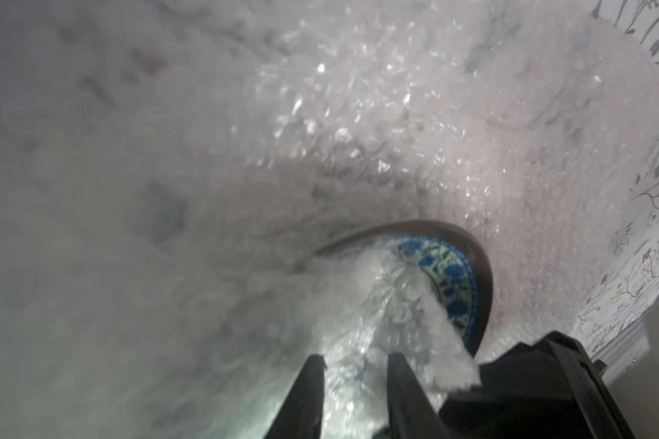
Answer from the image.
To aim at the bubble wrap at pixel (x=230, y=119), where should the TCP go, across and up or down?
a. left: 1.4 inches, up: 3.0 inches
b. right: 1.4 inches, up: 3.0 inches
c. left: 1.4 inches, down: 3.0 inches
d. right: 1.4 inches, down: 3.0 inches
Answer: a
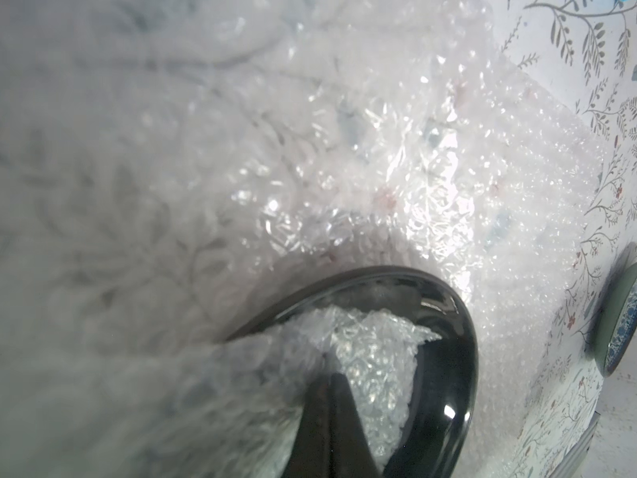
To aim at the bubble wrap at pixel (x=217, y=153), where should the TCP go, across and up or down?
a. right: 1.2 inches, down: 3.0 inches
b. right: 1.2 inches, up: 3.0 inches
c. left: 1.2 inches, down: 3.0 inches
d. left: 1.2 inches, up: 3.0 inches
Answer: d
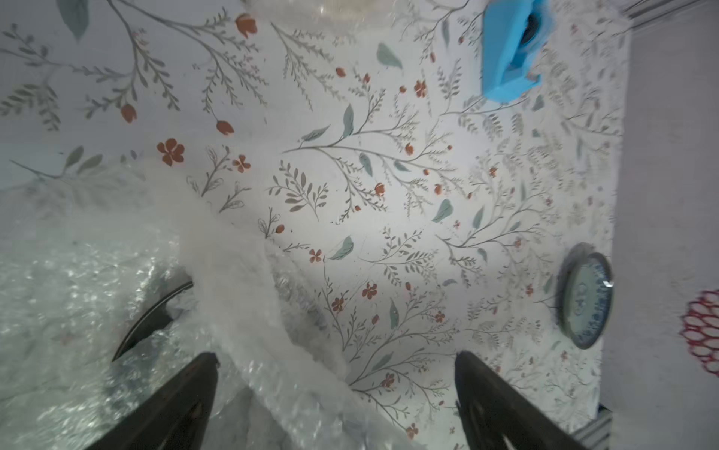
To aim at the blue tape dispenser, where should the TCP go, across and up or down?
a. right: 7.1 inches, up: 5.7 inches
b. left: 7.1 inches, down: 5.7 inches
c. left: 7.1 inches, up: 5.7 inches
d. right: 7.1 inches, down: 5.7 inches
Answer: a
